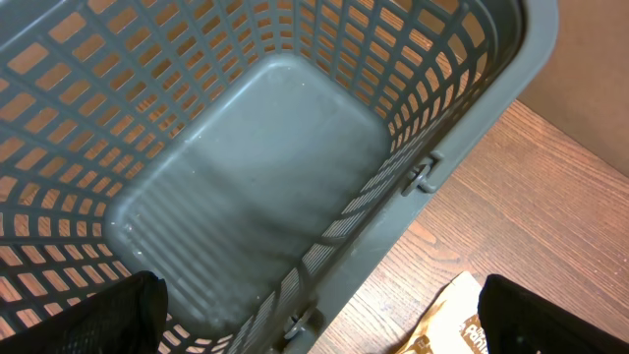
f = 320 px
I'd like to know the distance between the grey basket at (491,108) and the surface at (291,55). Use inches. 14.7 inches
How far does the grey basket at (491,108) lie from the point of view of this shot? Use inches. 6.0 inches
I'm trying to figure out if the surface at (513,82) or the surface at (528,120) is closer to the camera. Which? The surface at (513,82)
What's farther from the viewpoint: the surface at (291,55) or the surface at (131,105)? The surface at (291,55)
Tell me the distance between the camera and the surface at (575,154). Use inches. 18.5 inches
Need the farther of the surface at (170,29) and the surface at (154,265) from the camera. The surface at (154,265)
